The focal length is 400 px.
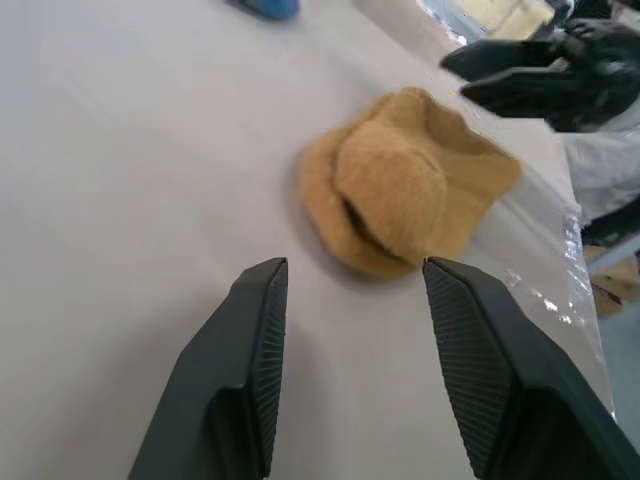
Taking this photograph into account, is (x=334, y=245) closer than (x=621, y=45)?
Yes

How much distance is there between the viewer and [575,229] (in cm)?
31.7

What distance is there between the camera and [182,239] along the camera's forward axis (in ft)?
0.403

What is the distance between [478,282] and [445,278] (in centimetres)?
1.1

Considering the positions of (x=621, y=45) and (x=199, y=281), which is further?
(x=621, y=45)

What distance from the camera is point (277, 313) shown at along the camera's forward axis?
0.294 ft

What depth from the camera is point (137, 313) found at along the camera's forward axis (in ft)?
0.327

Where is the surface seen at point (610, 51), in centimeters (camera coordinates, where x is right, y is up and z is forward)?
(15.2, 10.2, 20.3)

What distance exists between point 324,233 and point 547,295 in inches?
5.95

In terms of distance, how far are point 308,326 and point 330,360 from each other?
0.49 inches

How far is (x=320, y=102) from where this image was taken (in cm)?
23.6

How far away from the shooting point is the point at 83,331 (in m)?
0.092

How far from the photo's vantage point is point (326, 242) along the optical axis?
14.9 centimetres

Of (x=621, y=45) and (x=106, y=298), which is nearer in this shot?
(x=106, y=298)

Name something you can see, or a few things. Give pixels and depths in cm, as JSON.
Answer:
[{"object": "sock", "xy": [400, 186], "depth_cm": 14.3}]

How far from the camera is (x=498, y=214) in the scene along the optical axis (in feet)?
0.844

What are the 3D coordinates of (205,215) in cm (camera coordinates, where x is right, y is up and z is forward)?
(-3.9, 1.0, 13.4)

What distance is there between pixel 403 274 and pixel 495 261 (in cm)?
9.4
